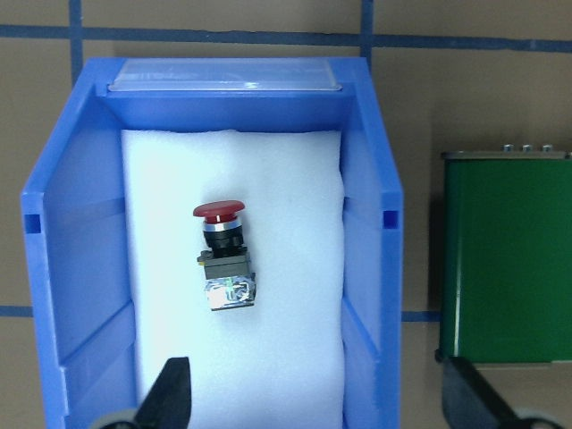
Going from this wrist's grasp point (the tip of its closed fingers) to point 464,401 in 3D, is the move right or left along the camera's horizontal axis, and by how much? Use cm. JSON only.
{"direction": "right", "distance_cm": 4.2}

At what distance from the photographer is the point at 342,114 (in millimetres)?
303

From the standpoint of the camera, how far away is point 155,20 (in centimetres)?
33.9

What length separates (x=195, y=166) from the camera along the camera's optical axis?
1.064 feet

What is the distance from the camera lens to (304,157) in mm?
325

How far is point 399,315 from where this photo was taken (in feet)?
0.760

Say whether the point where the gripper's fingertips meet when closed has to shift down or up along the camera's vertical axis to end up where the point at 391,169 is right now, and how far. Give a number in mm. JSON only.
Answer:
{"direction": "up", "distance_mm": 84}

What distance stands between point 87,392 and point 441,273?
0.291 meters

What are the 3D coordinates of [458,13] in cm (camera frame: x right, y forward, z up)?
(14.1, 34.5, 16.9)

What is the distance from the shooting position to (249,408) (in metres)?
0.345

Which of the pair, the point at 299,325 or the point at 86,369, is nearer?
the point at 86,369

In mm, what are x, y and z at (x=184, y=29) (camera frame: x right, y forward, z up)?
(-85, 340, 153)

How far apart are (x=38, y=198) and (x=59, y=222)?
0.81 inches

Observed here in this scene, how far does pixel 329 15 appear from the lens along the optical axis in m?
0.342

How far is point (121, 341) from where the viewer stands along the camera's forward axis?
31.3 cm

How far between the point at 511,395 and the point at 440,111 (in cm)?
27.3

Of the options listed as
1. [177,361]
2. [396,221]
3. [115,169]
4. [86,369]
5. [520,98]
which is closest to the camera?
[177,361]

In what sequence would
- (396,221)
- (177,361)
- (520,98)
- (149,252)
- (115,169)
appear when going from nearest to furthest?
(177,361) < (396,221) < (115,169) < (149,252) < (520,98)

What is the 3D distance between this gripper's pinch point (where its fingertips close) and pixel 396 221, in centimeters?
9.5

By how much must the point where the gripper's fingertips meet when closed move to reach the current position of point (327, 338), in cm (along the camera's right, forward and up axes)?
(2.0, 18.1, -4.3)

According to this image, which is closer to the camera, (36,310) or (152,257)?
(36,310)

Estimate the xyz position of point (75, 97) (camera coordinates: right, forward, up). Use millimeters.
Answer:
(-138, 268, 77)

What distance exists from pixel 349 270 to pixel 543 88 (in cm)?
23.2

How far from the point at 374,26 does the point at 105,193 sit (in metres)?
0.251

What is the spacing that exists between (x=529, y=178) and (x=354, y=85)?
141 mm

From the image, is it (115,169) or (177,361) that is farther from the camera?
(115,169)

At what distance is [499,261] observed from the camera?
0.984ft
